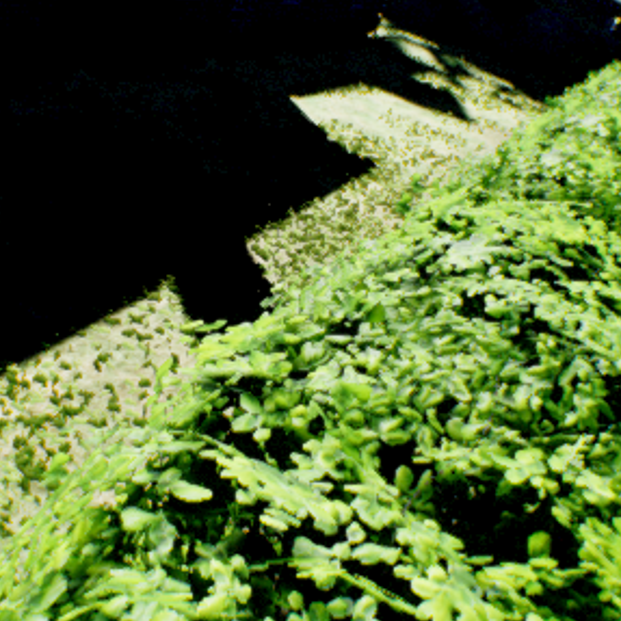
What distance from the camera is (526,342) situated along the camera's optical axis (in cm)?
386

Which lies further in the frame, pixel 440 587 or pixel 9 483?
pixel 9 483

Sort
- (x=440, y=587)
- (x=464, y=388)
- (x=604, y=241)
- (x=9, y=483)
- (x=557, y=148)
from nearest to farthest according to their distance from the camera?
(x=440, y=587) → (x=464, y=388) → (x=9, y=483) → (x=604, y=241) → (x=557, y=148)

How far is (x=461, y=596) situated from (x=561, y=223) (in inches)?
145

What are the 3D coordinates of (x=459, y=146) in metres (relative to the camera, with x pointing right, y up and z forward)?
(3.34, 3.81, 15.99)

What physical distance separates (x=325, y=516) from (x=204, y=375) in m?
0.77

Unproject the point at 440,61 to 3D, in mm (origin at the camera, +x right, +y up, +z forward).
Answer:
(4555, 8974, 24768)

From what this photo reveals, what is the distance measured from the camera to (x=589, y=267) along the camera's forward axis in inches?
214

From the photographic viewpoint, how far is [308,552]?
2.12 m

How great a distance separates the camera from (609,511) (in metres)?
2.83

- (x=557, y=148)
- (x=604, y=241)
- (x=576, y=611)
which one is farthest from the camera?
(x=557, y=148)

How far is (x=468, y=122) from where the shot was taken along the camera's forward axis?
18295mm

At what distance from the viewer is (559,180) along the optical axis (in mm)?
7947

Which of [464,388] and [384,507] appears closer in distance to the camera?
[384,507]

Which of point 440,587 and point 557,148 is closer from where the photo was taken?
point 440,587

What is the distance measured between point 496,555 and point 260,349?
4.08 ft

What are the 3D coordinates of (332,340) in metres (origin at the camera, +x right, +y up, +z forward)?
(0.08, -0.12, 3.08)

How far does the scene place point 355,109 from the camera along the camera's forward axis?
51.5 feet

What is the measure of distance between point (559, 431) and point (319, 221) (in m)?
6.26

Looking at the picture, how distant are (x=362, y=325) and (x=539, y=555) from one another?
1212 mm

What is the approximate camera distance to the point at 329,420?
2721mm

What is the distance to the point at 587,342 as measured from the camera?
11.6 ft

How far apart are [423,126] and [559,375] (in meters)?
13.3
